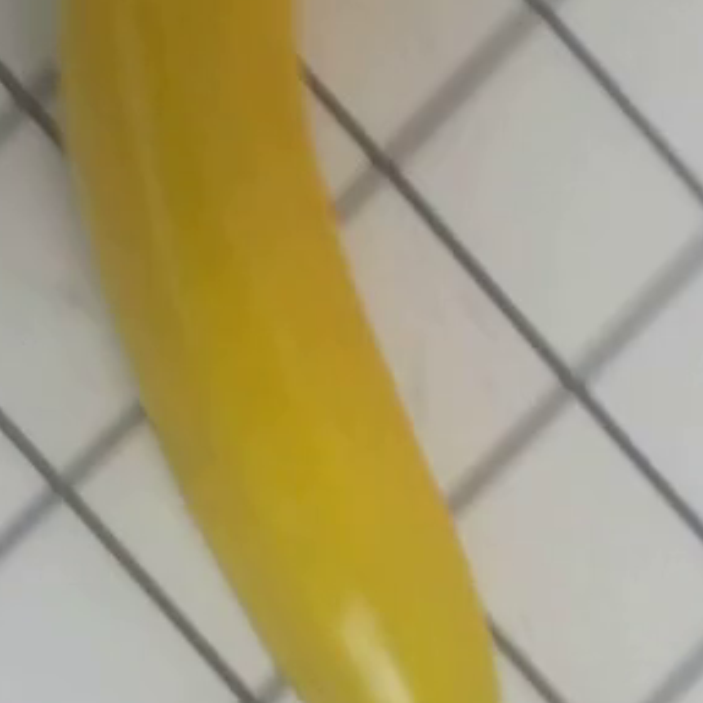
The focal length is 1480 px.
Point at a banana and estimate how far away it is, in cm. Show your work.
Location: (268, 395)
Opposite edges: (156, 428), (384, 361)
Size in the image = √((384 − 156)² + (428 − 361)²) = 238 px
Actual size ≈ 3.7 cm
Distance = focal length × actual size ÷ size in the image = 1480 × 3.7 ÷ 238 = 23.0 cm
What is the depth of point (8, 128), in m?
0.254
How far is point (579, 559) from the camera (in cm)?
26.5
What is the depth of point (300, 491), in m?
0.223
